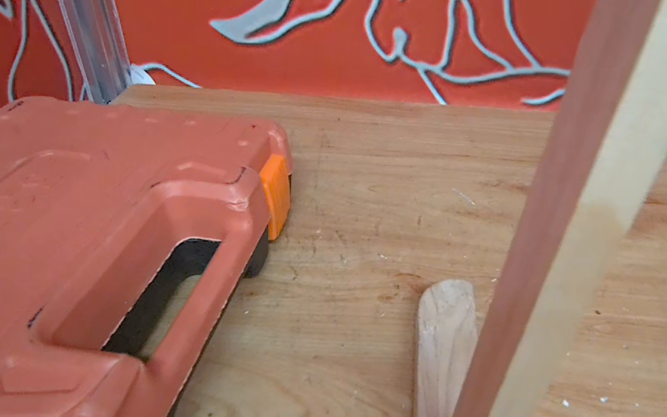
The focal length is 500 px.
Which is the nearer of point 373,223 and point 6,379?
point 6,379

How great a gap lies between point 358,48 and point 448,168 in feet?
0.511

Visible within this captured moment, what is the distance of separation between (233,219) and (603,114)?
19.0 centimetres

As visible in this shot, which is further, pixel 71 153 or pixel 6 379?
pixel 71 153

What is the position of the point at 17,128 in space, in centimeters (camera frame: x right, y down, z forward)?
(-17.9, -4.2, 30.0)

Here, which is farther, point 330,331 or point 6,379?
point 330,331

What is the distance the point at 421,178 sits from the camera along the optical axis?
37.5cm

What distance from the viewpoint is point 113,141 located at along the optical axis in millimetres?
285

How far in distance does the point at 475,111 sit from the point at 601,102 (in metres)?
0.407

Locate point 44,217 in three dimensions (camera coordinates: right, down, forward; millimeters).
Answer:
(-127, 4, 231)

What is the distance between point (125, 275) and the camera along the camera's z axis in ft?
0.702

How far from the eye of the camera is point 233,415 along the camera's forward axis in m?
0.219

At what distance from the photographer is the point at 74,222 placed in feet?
0.747

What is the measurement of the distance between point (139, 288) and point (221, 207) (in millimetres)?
51

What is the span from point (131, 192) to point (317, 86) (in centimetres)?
28.4

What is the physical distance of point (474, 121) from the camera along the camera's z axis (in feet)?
1.481

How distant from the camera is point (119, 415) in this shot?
159mm

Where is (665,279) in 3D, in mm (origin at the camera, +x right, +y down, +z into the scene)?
(199, 40, 281)

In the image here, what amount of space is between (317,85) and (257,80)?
6.0 centimetres

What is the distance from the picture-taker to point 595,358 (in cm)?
23.7

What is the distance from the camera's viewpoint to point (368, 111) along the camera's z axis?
47.4 cm

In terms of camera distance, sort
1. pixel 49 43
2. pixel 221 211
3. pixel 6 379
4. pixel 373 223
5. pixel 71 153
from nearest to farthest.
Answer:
pixel 6 379
pixel 221 211
pixel 71 153
pixel 373 223
pixel 49 43

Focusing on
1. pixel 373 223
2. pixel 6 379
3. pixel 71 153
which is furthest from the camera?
pixel 373 223
